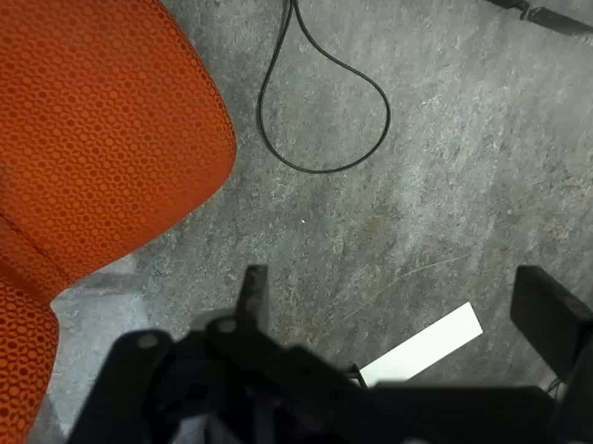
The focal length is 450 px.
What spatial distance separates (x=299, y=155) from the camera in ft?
4.640

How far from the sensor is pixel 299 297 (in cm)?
165.6

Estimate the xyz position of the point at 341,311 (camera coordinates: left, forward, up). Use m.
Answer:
(-0.172, 1.734, -0.345)

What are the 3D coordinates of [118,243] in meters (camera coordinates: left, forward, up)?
(0.342, 0.877, -0.041)

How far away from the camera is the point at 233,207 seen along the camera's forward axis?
4.717 ft

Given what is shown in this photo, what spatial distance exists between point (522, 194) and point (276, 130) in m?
0.986

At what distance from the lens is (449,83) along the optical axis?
56.39 inches

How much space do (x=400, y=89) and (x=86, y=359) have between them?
1.375 meters

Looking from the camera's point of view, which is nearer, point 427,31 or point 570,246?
point 427,31

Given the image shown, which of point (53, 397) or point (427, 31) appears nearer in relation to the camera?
point (427, 31)

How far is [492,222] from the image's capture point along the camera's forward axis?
5.659 feet

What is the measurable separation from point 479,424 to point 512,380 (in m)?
2.444

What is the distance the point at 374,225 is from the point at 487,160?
463 millimetres

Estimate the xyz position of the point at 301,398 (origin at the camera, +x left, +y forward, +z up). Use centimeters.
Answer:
(-0.1, 8.3, -3.3)

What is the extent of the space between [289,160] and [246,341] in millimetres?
1322

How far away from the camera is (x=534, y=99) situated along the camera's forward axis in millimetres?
1535

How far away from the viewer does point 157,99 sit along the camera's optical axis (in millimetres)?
794

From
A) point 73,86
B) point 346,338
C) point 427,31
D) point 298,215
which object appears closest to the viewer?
point 73,86

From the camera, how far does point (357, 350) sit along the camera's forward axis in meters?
1.844

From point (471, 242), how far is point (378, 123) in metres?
0.649

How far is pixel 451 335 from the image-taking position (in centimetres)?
193.3

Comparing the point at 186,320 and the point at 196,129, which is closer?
the point at 196,129

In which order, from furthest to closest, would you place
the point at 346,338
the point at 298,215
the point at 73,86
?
the point at 346,338 > the point at 298,215 > the point at 73,86
